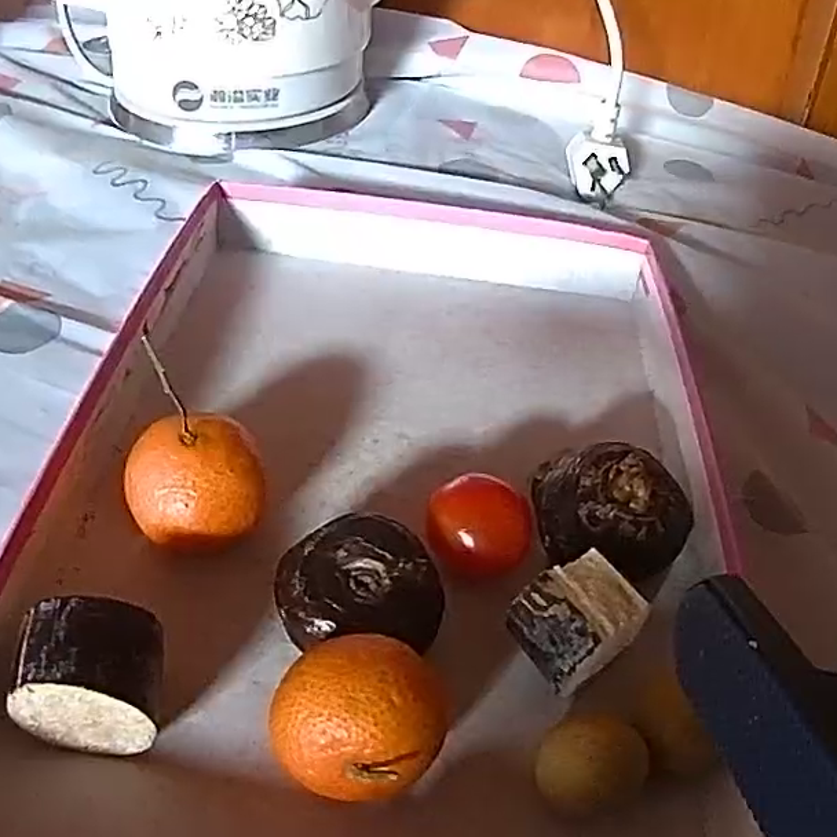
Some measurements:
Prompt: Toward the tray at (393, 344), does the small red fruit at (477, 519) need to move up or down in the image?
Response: up

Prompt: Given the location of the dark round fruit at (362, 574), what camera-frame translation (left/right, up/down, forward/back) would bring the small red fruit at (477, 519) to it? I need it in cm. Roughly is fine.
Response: left: 3, down: 1, back: 2

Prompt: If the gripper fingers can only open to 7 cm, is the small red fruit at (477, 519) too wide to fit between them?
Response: no

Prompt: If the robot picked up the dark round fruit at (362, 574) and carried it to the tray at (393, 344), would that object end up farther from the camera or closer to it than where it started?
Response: farther

